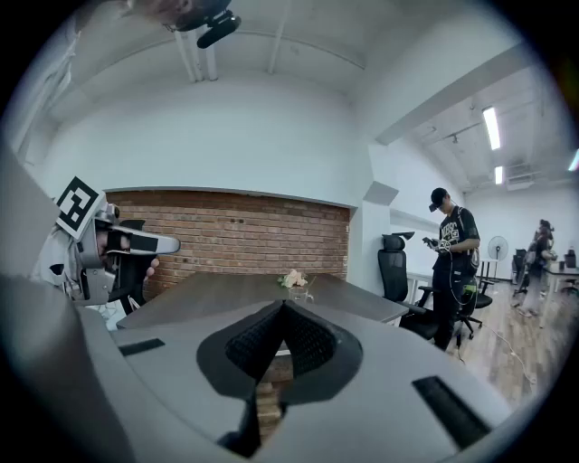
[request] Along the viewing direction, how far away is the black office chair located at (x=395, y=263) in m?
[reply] 1.065 meters
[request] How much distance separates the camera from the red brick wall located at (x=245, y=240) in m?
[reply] 1.089 meters
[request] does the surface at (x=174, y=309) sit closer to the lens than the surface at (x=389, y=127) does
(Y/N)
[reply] Y
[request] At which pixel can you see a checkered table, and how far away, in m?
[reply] checkered table not found
